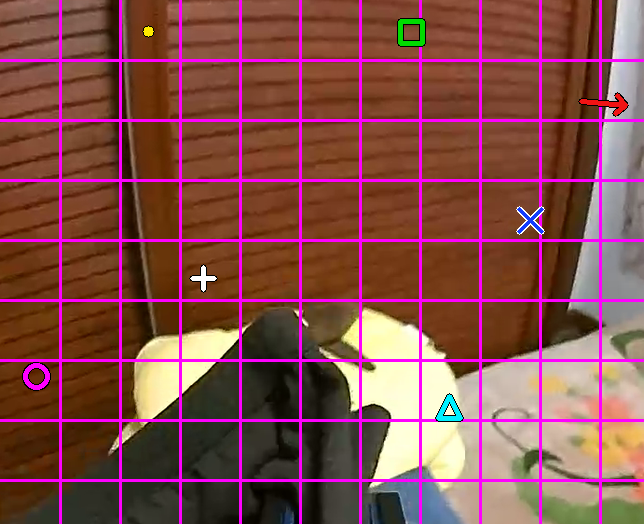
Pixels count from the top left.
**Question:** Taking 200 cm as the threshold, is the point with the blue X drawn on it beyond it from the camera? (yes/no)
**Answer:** No.

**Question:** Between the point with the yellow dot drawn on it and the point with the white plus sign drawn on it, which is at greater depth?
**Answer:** The point with the white plus sign drawn on it.

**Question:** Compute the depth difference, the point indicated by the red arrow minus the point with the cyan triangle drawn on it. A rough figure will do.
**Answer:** Roughly 112 cm.

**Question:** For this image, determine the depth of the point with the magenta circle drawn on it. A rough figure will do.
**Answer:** Roughly 64 cm.

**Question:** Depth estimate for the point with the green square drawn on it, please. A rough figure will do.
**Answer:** Roughly 73 cm.

